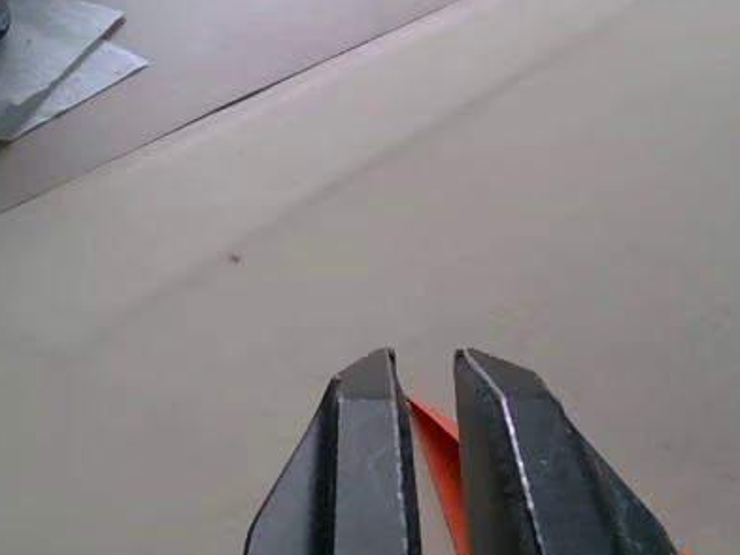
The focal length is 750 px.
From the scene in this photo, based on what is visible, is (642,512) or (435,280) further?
(435,280)

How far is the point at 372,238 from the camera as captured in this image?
248mm

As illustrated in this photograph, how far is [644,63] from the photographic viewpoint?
0.363 meters

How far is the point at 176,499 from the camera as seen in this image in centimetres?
16.9

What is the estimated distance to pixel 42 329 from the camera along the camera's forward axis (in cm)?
19.8

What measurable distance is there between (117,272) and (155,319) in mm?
22

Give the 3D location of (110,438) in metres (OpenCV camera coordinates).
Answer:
(-0.063, 0.039, 0.178)

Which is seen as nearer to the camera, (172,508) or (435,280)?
(172,508)

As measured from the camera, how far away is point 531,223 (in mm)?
266

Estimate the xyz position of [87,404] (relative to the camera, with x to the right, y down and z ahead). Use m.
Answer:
(-0.071, 0.032, 0.184)

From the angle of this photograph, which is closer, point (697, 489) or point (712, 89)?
point (697, 489)

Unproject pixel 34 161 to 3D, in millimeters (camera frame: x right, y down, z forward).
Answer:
(-111, -38, 249)

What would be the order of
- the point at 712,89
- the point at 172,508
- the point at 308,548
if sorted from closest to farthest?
the point at 308,548
the point at 172,508
the point at 712,89

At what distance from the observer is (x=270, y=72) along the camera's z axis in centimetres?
31.0

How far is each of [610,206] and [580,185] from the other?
0.047ft

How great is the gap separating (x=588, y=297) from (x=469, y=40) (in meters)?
0.165

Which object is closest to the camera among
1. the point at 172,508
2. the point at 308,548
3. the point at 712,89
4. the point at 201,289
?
the point at 308,548

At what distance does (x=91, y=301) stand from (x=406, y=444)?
161mm

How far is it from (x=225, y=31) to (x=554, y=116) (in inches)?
5.72

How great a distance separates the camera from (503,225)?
263 mm

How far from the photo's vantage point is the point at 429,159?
0.285 metres

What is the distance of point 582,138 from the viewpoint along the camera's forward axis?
310mm

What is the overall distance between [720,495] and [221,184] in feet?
0.591
